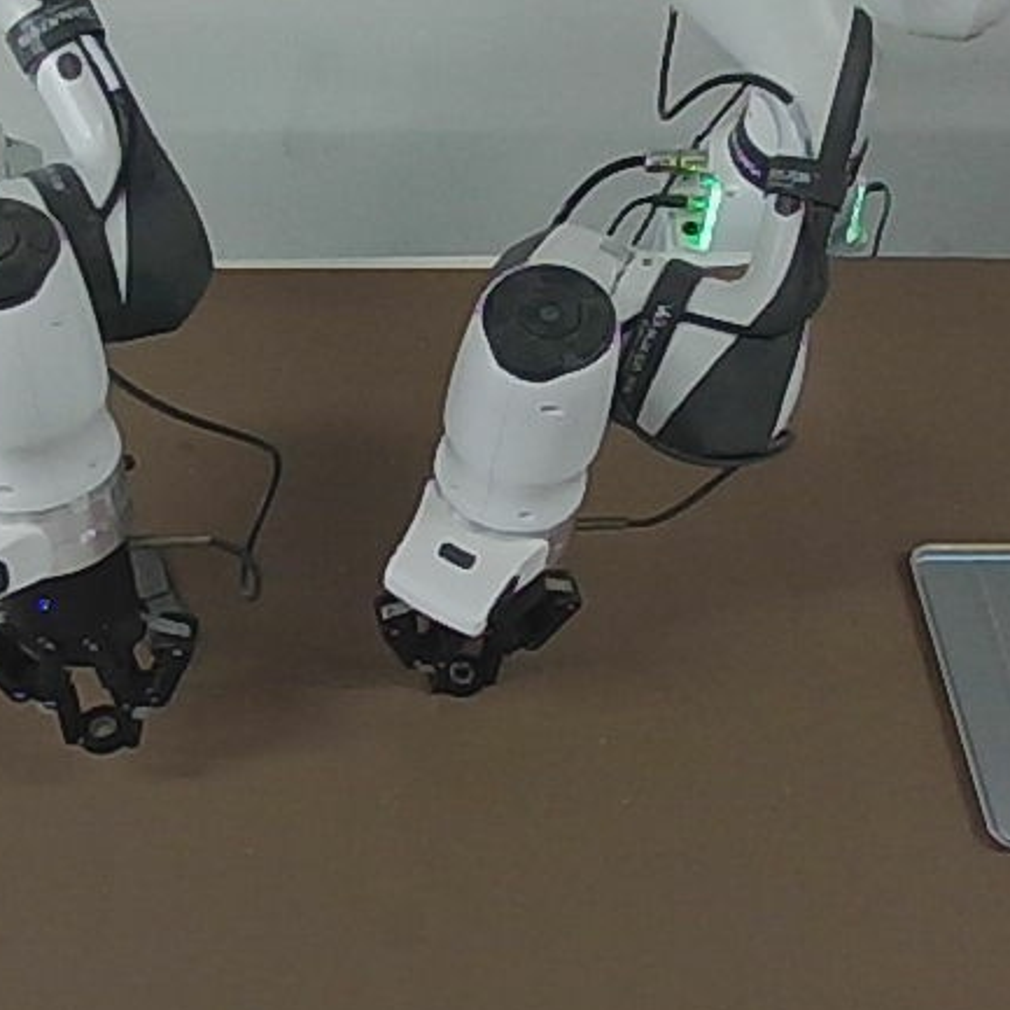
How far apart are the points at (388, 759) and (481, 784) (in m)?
0.065
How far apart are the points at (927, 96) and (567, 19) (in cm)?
51.9
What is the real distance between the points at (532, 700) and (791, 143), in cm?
40.9
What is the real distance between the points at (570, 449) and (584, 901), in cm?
32.1
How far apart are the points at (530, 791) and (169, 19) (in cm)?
120.1
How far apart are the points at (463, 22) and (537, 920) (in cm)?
124.6
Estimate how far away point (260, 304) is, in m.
1.217
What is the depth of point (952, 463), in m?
1.118
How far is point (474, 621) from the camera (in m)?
0.794
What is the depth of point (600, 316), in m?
0.723
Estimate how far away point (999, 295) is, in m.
1.226
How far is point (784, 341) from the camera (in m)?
0.771
